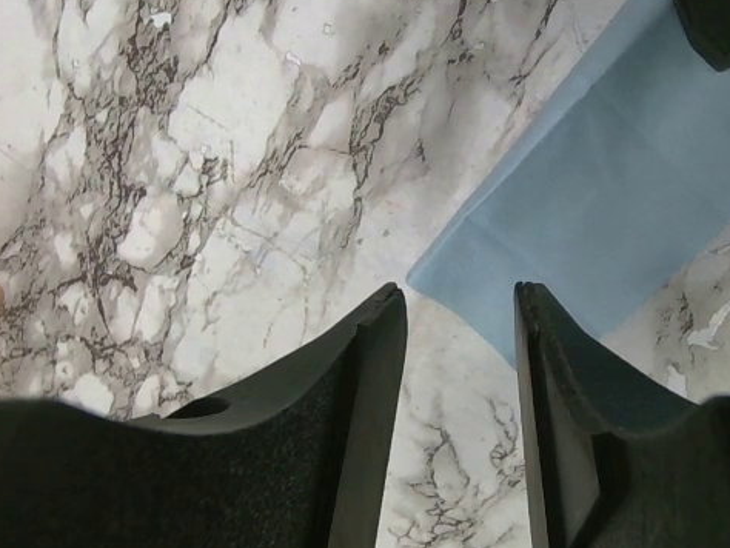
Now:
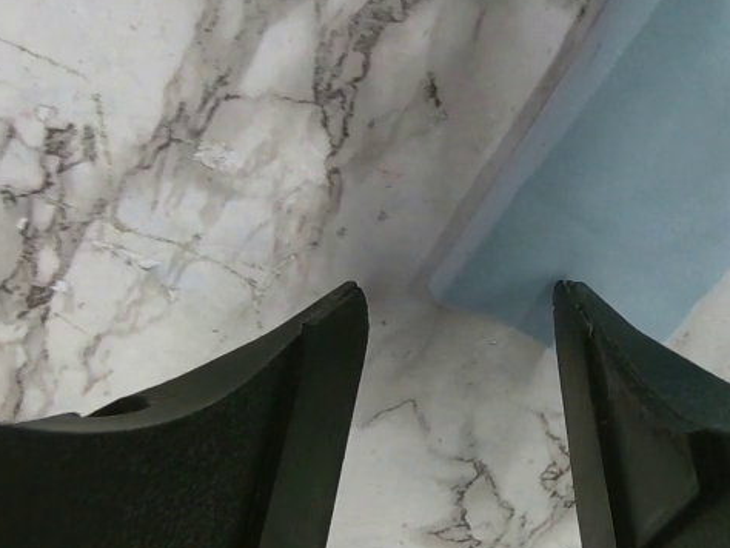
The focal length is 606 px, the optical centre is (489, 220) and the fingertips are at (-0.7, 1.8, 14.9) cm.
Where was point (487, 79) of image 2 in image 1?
[456, 145]
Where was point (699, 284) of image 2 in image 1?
[613, 316]
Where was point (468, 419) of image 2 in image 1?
[438, 395]
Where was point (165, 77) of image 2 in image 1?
[268, 132]
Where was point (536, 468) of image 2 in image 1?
[487, 446]
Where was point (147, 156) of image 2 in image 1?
[253, 179]
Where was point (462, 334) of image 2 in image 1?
[435, 326]
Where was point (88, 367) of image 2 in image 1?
[207, 313]
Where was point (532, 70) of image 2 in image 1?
[485, 141]
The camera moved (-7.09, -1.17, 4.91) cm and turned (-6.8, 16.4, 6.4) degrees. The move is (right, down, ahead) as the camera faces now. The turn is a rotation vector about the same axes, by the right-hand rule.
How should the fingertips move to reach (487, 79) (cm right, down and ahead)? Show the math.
In image 1: (456, 145)
Lens distortion: small
Corrected for the turn = (456, 145) rotated by (6.8, -16.4, -6.4) degrees = (258, 78)
Shift in x = 258 - 487 = -229 px
Pixels from centre = 258 - 489 = -231 px
Depth = (focal length · move right - pixels from centre · move ahead) / shift = (606 · (-7.09) - (-231) · 4.91) / (-229) = (-4296.54 - (-1134.21)) / (-229) = -3162.33 / (-229) = 13.8 cm
Right of the camera = (x - centre x) · depth / focal length = (487 - 489) · 13.8 / 606 = 0.0 cm
Down from the camera = (y - centre y) · depth / focal length = (79 - 220) · 13.8 / 606 = -3.2 cm
Offset = (right, down, depth) - fingertips = (0.0, -3.2, 13.8) - (-0.7, 1.8, 14.9) = (0.7, -5.0, -1.1) cm
Between the fingers? no
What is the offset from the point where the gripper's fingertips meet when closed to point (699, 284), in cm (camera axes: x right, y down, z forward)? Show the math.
In image 1: (613, 316)
Lens distortion: small
Corrected for the turn = (613, 316) rotated by (6.8, -16.4, -6.4) degrees = (443, 238)
Shift in x = 443 - 699 = -256 px
Pixels from centre = 443 - 489 = -46 px
Depth = (focal length · move right - pixels from centre · move ahead) / shift = (606 · (-7.09) - (-46) · 4.91) / (-256) = (-4296.54 - (-225.86)) / (-256) = -4070.68 / (-256) = 15.9 cm
Right of the camera = (x - centre x) · depth / focal length = (699 - 489) · 15.9 / 606 = 5.5 cm
Down from the camera = (y - centre y) · depth / focal length = (284 - 220) · 15.9 / 606 = 1.7 cm
Offset = (right, down, depth) - fingertips = (5.5, 1.7, 15.9) - (-0.7, 1.8, 14.9) = (6.2, -0.1, 1.0) cm
Between the fingers? no
